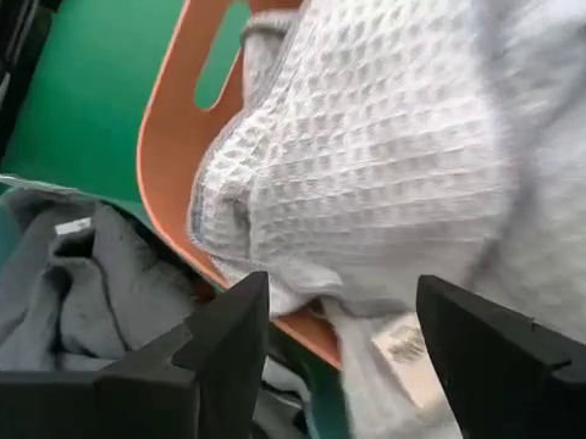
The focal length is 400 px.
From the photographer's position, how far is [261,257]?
0.159 metres

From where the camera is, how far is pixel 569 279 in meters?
0.106

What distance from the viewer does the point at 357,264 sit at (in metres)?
0.138

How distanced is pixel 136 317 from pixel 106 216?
0.203 feet

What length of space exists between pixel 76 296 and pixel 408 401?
18.9 cm

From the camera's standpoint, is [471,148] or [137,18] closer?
[471,148]

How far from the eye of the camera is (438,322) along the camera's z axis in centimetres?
9.6

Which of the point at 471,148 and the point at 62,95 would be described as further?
the point at 62,95

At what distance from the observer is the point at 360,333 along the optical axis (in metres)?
0.148

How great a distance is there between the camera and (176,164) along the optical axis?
0.211 meters

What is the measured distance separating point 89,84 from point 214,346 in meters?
0.403

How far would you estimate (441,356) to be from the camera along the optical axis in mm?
95

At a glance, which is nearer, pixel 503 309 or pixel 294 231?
pixel 503 309

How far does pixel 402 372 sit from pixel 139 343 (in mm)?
139

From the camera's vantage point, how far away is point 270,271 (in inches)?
6.17

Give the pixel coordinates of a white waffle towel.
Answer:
(369, 160)

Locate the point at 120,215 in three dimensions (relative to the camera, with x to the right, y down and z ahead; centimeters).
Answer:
(-10.0, -0.2, 23.5)

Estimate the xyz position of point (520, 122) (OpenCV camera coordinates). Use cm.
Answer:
(6.4, -2.7, 10.8)
